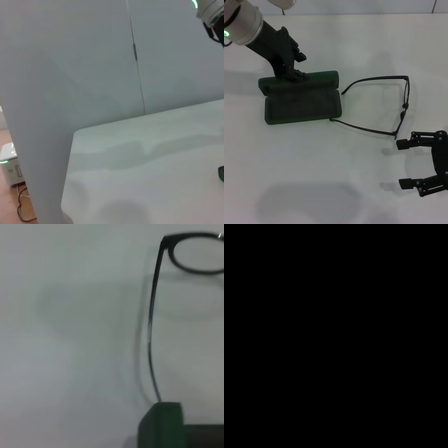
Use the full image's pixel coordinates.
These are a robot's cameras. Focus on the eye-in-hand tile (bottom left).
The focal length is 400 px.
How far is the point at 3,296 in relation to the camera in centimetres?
38.4

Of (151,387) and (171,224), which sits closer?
(151,387)

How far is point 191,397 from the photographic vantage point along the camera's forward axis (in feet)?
1.04

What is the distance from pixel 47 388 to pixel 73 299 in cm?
8.7

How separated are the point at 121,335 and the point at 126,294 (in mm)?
41

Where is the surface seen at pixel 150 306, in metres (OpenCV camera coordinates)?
(0.034, -0.026, 0.355)

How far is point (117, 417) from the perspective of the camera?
0.32 metres

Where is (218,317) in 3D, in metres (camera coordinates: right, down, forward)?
(0.090, -0.016, 0.341)

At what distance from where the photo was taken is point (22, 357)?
0.35 metres

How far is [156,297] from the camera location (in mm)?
358

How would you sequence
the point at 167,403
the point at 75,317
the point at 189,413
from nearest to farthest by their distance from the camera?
the point at 167,403
the point at 189,413
the point at 75,317

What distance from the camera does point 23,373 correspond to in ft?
1.14

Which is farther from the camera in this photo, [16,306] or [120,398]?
[16,306]

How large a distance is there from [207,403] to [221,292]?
0.326 ft

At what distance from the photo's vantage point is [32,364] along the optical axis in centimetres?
35.0

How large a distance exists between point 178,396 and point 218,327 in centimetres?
6.8

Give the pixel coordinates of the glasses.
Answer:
[214, 240]

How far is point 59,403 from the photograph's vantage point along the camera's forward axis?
0.33 metres
